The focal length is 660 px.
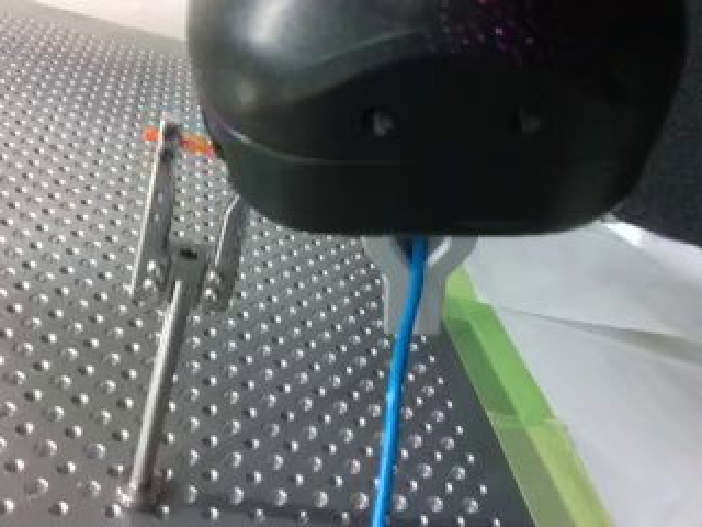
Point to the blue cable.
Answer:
(395,418)

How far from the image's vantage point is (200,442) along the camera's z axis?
12.36 inches

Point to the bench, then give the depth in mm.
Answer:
[23, 330], 339 mm

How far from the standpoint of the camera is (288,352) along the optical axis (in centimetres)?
38.8

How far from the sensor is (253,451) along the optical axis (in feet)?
1.044

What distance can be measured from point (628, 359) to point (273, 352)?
0.290 metres

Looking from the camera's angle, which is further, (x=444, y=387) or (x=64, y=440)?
(x=444, y=387)

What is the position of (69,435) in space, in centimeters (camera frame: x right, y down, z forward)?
(-12.6, 7.7, 30.0)

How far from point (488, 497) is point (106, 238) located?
10.94 inches

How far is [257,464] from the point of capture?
0.313 meters

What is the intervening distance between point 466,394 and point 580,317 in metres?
0.181

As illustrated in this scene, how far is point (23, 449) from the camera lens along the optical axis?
0.283 metres

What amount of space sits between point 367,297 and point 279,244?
78mm

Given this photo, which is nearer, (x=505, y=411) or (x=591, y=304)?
(x=505, y=411)

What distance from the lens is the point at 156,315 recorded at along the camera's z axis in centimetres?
38.0

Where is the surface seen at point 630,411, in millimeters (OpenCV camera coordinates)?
(190, 101, 448)

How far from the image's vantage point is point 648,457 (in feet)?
1.350

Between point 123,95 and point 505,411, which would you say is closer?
point 505,411

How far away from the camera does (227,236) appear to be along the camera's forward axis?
21.5 centimetres
